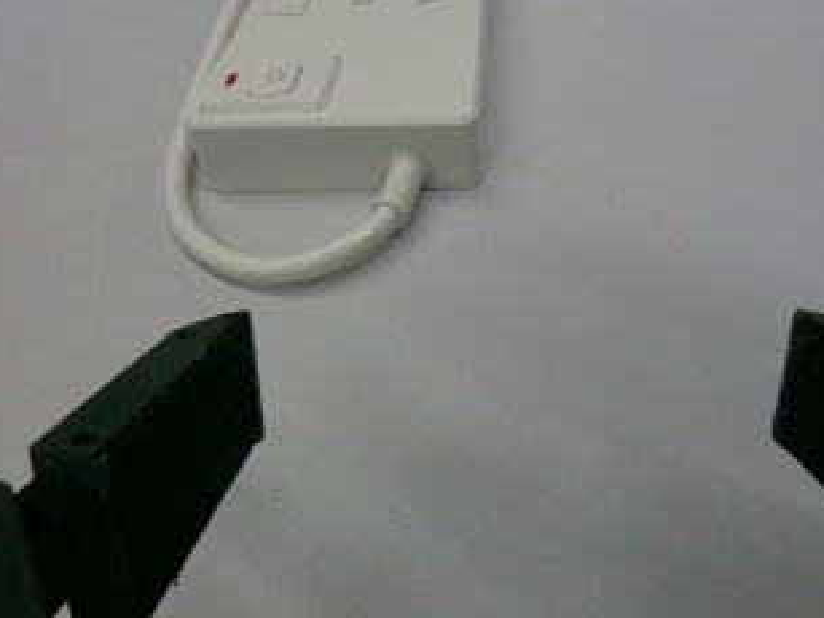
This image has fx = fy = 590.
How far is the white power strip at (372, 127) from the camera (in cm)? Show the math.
Physical size ≈ 8.5 cm
Opposite edges: (183, 127), (479, 127)
Size in the image = 479 - 183 = 296 px
Depth = focal length * physical size / size in the image = 590 * 8.5 / 296 = 16.9 cm
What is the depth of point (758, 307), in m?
0.145
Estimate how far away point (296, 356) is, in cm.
14.3
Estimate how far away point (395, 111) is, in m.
0.164
